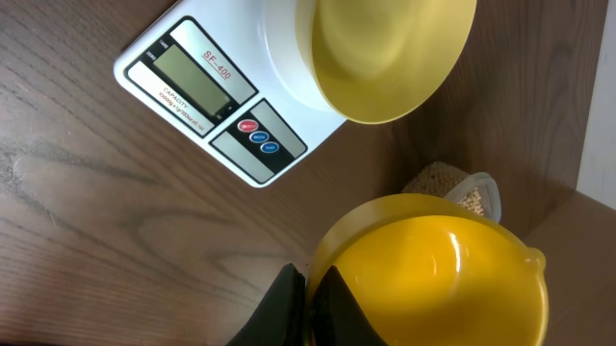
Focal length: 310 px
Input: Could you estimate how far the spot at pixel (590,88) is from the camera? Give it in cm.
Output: 51.9
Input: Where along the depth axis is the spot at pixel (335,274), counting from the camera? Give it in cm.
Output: 8.6
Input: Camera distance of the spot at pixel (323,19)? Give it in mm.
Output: 203
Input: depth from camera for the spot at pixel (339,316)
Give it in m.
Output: 0.063
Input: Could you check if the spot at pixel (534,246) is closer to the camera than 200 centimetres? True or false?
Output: True
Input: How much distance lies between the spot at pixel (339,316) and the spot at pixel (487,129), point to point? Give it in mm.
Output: 457
